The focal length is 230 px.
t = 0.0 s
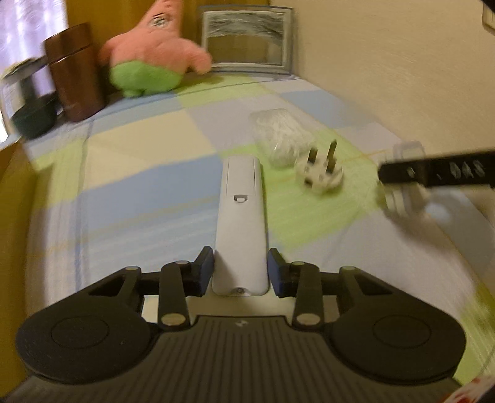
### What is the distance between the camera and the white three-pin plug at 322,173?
21.3 cm

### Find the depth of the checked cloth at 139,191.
22.4 cm

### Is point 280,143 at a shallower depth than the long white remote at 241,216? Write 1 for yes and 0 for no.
0

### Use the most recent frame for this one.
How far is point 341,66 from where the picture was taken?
36.8 cm

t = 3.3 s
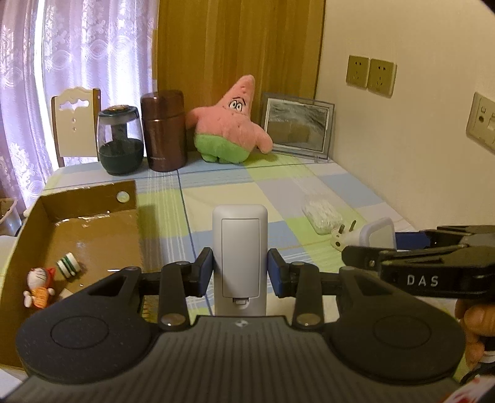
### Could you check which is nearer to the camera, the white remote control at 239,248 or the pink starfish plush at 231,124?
The white remote control

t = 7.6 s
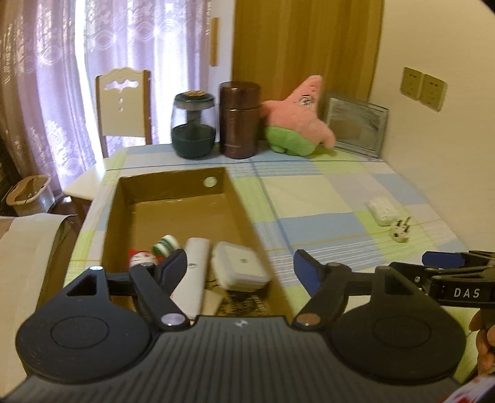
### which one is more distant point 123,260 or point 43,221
Point 43,221

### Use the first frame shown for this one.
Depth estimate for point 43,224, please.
19.0 cm

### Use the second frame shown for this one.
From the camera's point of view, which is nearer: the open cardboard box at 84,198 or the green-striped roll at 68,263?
The green-striped roll

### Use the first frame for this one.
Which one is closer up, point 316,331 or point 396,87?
Point 316,331

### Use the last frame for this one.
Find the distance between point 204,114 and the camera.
54.5 cm

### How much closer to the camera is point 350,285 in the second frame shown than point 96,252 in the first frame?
9.6 cm

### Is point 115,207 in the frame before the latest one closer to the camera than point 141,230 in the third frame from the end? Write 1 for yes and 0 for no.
0

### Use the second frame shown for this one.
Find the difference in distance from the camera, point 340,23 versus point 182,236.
11.7 cm

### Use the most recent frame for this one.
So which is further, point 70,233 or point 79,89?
Point 79,89

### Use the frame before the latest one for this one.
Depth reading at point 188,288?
10.0 cm

